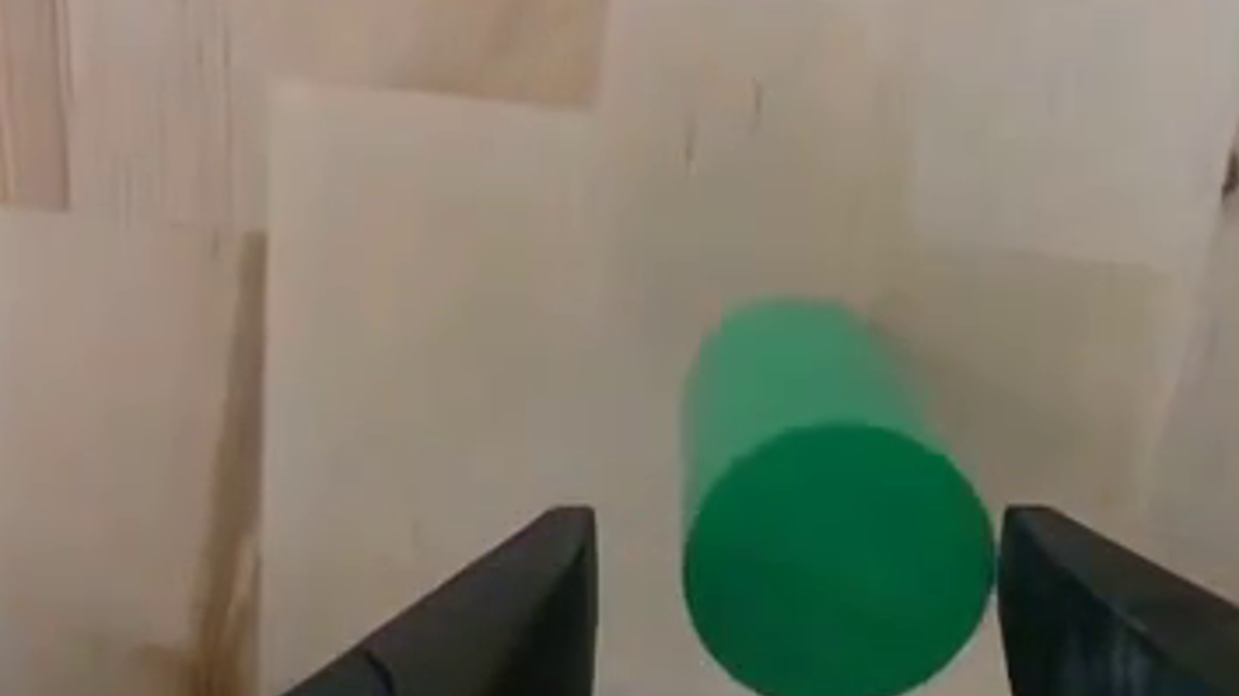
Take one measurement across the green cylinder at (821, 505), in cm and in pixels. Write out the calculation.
Actual size ≈ 2.7 cm
Endpoints: (684, 505), (981, 505)
Apparent size = 981 - 684 = 297 px
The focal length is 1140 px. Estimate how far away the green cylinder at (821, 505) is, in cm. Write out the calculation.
Distance = focal length * actual size / apparent size = 1140 * 2.7 / 297 = 10.4 cm
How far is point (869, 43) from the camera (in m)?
0.15
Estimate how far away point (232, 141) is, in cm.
15.5
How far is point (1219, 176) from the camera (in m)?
0.16
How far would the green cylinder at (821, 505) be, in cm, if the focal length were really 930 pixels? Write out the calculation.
Distance = focal length * actual size / apparent size = 930 * 2.7 / 297 = 8.5 cm
